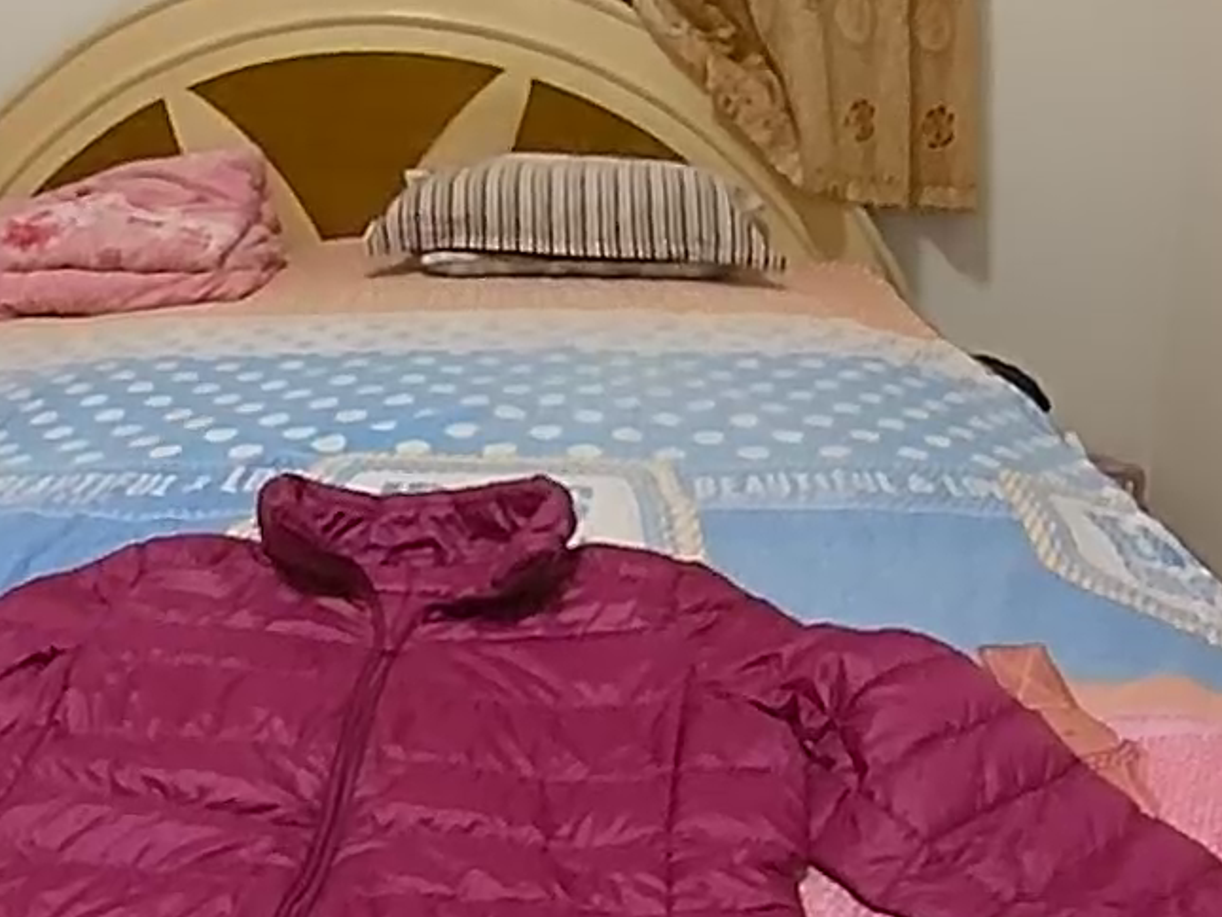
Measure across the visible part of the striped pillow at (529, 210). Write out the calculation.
Real size ≈ 56.8 cm
Edge pixels: (390, 204), (763, 222)
Apparent size = √((763 − 390)² + (222 − 204)²) = 373 px
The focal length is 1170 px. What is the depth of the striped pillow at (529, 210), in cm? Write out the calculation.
Depth = focal length × real size ÷ apparent size = 1170 × 56.8 ÷ 373 = 178.2 cm
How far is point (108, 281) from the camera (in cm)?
162.9
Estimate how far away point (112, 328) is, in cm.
153.6
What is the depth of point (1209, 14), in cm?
155.7
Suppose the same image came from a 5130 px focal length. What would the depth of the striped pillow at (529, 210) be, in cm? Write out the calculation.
Depth = focal length × real size ÷ apparent size = 5130 × 56.8 ÷ 373 = 781.2 cm
